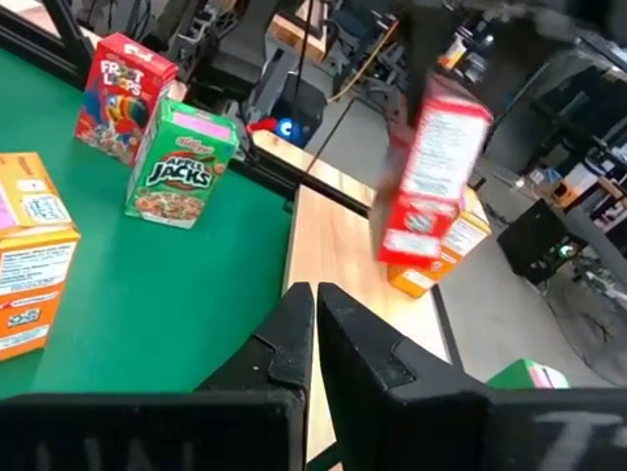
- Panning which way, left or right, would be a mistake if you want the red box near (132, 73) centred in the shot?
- Right.
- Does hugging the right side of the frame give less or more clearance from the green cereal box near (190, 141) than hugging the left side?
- More.
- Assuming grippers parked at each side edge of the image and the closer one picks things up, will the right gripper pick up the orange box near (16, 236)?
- No.
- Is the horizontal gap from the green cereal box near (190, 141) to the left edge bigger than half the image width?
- No.
